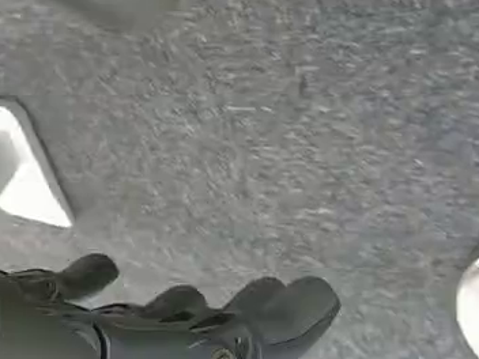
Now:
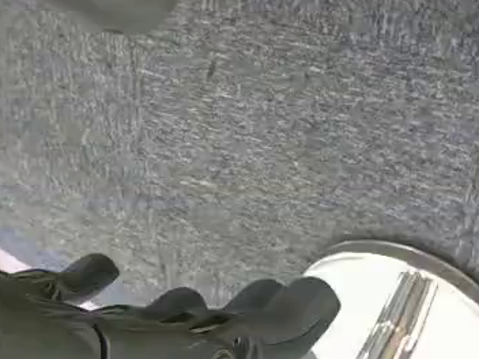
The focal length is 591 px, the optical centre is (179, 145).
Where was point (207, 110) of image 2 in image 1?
[307, 131]
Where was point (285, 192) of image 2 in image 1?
[414, 197]
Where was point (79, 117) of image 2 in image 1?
[175, 176]
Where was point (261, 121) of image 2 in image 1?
[370, 126]
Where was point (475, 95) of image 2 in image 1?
out of view
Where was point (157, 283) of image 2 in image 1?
hidden
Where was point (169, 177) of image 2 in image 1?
[281, 214]
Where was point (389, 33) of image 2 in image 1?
out of view
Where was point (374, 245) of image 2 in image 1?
out of view
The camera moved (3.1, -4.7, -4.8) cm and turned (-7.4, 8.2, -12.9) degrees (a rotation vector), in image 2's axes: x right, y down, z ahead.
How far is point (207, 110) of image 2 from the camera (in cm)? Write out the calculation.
Match in image 1: (307, 131)
Lens distortion: small
With the camera's turn undone = (307, 131) rotated by (7.4, -8.2, 12.9) degrees = (230, 75)
Shift in y = 75 - 110 = -35 px
Pixels from centre = 75 - 145 = -70 px
Depth = (focal length · move down - pixels from centre · move ahead) / shift = (591 · (-4.7) - (-70) · (-4.8)) / (-35) = (-2777.7 - 336) / (-35) = -3113.7 / (-35) = 89.0 cm
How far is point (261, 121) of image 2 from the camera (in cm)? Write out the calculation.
Match in image 1: (370, 126)
Lens distortion: small
With the camera's turn undone = (370, 126) rotated by (7.4, -8.2, 12.9) degrees = (290, 84)
Shift in y = 84 - 121 = -37 px
Pixels from centre = 84 - 145 = -61 px
Depth = (focal length · move down - pixels from centre · move ahead) / shift = (591 · (-4.7) - (-61) · (-4.8)) / (-37) = (-2777.7 - 292.8) / (-37) = -3070.5 / (-37) = 83.0 cm
